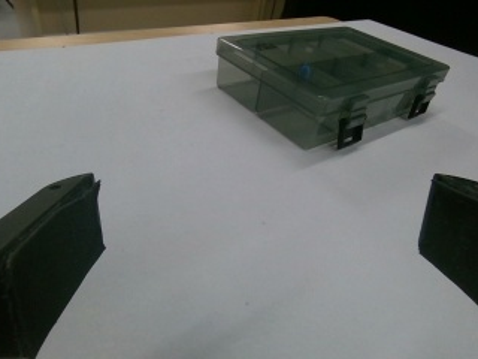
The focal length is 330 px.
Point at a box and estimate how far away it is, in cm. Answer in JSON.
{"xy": [318, 63], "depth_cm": 30.2}
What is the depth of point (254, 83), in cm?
27.6
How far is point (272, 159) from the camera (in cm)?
24.3
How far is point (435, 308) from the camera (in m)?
0.162
